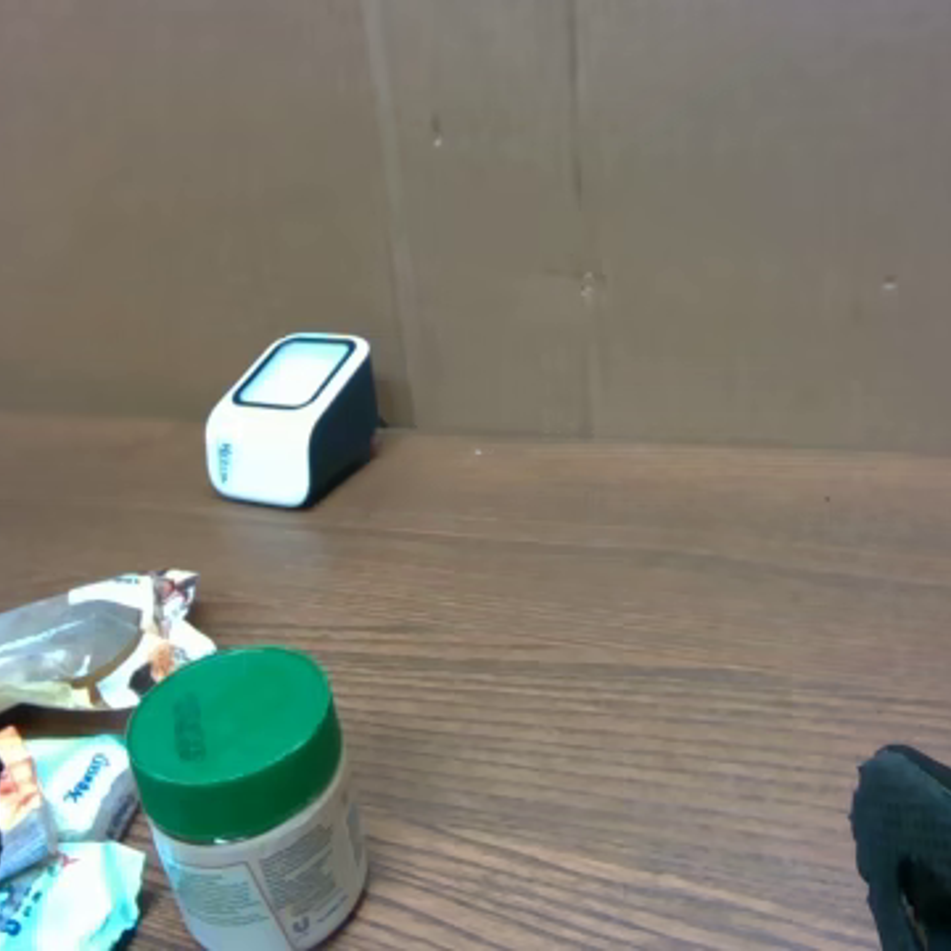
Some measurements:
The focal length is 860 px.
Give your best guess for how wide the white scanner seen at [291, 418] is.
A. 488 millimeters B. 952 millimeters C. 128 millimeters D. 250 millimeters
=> C. 128 millimeters
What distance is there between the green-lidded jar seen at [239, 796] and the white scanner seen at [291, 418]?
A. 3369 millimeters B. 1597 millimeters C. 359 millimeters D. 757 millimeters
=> C. 359 millimeters
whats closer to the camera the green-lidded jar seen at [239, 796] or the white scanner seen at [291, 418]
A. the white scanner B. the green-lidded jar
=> B. the green-lidded jar
